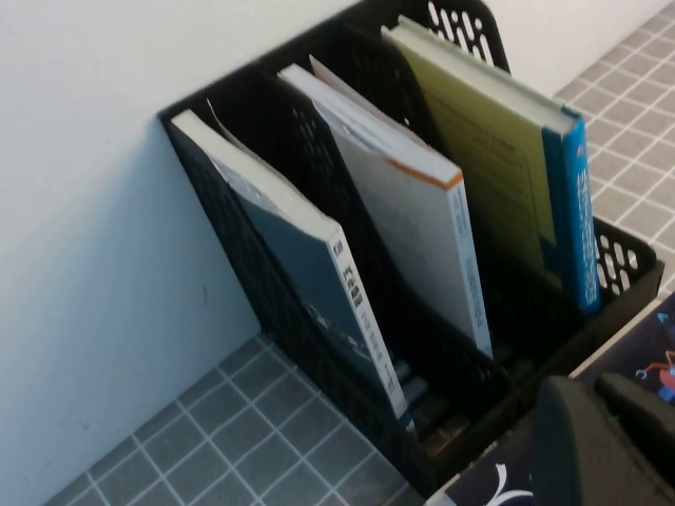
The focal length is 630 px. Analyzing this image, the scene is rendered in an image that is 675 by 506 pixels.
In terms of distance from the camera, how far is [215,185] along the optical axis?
466mm

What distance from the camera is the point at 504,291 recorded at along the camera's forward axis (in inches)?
23.07

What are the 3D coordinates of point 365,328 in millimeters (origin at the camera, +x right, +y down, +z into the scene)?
(20, 43, 407)

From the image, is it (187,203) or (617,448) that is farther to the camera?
(187,203)

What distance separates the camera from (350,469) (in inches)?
21.74

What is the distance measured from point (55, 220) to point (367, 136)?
23.6cm

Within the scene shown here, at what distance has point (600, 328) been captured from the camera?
52.1cm

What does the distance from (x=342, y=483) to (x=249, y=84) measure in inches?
13.34

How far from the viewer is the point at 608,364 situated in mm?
469

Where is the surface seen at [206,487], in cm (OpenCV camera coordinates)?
(-11.3, 20.1, 56.8)

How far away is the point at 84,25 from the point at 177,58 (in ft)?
0.228

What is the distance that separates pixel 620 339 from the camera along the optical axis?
0.485 metres

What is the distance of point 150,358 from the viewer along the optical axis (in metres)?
0.593

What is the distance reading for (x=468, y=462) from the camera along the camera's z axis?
1.575 feet

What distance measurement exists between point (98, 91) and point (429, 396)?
37.4 cm
